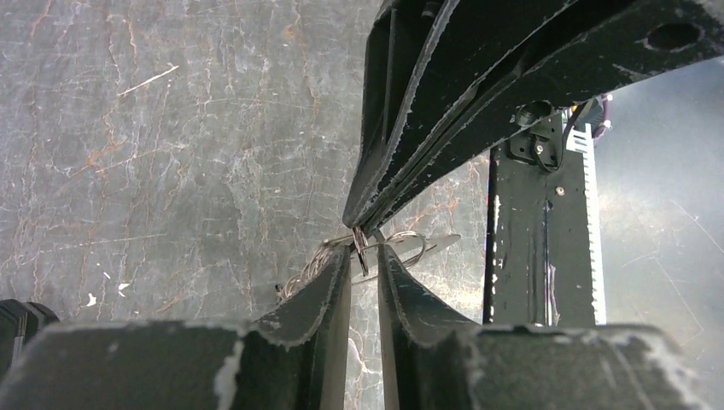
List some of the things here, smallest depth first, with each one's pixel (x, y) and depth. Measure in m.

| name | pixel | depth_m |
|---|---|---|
| black plastic part | [479, 63] | 0.087 |
| black plastic part | [539, 265] | 0.391 |
| white ruler strip | [581, 142] | 0.462 |

